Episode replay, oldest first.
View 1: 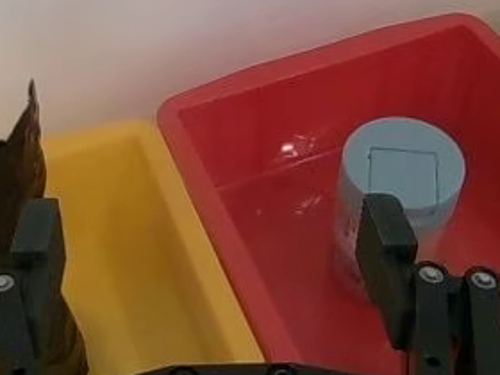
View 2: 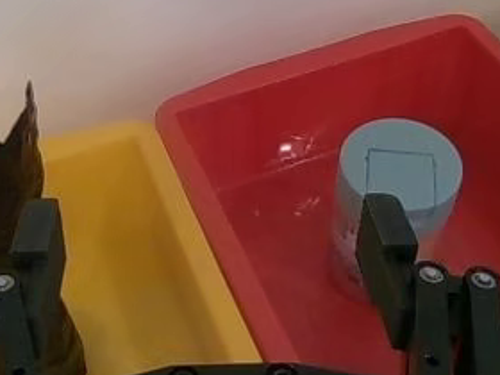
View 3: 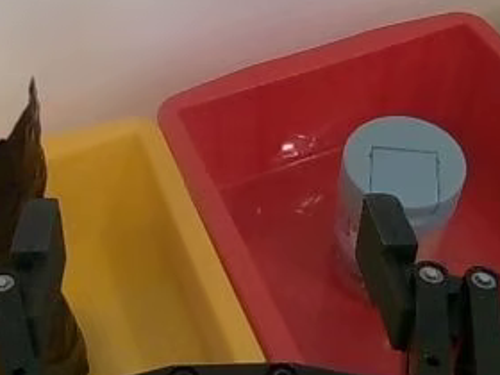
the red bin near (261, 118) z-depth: 376 millimetres
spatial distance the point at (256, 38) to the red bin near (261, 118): 56 millimetres
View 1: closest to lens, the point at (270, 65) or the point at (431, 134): the point at (431, 134)
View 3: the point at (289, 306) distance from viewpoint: 355 millimetres
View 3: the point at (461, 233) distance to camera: 387 millimetres
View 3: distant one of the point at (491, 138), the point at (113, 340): the point at (491, 138)
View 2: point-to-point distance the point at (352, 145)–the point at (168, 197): 84 millimetres
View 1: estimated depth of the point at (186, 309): 351 millimetres
